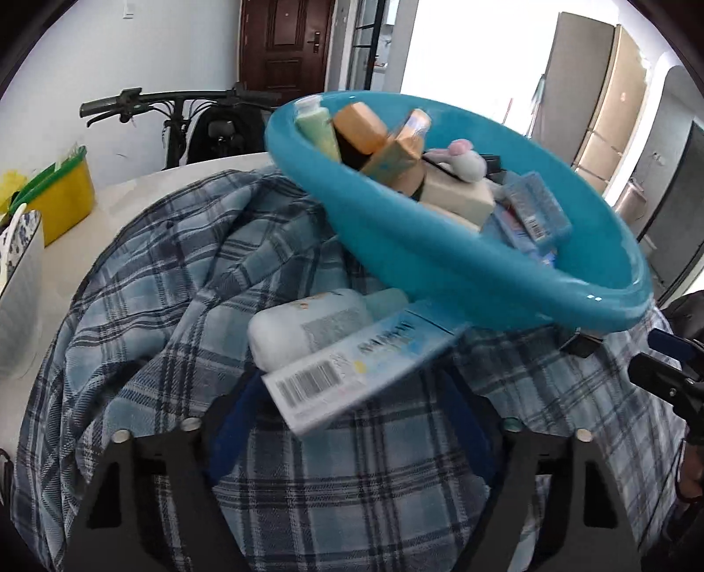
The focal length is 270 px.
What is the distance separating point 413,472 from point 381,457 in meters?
0.02

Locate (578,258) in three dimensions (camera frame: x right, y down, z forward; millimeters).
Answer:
(235, -40, 204)

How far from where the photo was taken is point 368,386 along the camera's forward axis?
91 millimetres

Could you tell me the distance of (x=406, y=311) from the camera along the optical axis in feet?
0.37

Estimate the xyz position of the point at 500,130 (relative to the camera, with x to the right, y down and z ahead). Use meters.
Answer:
(0.198, -0.223, 0.270)

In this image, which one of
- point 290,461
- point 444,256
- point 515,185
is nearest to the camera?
point 444,256

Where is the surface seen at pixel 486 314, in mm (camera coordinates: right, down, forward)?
(80, 10, 146)

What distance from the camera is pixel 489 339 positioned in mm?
171

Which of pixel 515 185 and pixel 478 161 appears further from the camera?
pixel 515 185

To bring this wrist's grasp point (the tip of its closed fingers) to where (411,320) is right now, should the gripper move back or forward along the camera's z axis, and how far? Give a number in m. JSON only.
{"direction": "back", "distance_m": 0.021}

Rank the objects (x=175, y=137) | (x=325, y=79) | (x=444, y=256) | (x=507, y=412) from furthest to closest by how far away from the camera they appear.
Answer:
(x=325, y=79) → (x=175, y=137) → (x=507, y=412) → (x=444, y=256)

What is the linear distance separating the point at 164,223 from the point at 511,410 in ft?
0.94

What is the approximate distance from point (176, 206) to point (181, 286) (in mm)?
111

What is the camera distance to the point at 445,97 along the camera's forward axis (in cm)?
112.4

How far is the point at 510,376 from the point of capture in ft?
0.50

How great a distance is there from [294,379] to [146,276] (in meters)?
0.13

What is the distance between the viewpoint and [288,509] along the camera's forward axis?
0.322 feet

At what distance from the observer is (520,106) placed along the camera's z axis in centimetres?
114.8

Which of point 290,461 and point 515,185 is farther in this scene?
point 515,185

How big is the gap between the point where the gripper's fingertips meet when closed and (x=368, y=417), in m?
0.03

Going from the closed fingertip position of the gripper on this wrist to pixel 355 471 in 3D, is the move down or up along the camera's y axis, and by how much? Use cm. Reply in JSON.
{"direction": "down", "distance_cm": 5.3}

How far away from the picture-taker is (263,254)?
174 millimetres

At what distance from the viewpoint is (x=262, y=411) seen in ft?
0.40

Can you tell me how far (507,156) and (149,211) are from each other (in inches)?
16.43

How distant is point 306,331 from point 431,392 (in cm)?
9.0

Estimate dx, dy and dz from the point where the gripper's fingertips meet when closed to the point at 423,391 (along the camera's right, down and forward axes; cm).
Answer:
(4.2, 2.0, 1.7)

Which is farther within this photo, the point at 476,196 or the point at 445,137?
the point at 445,137
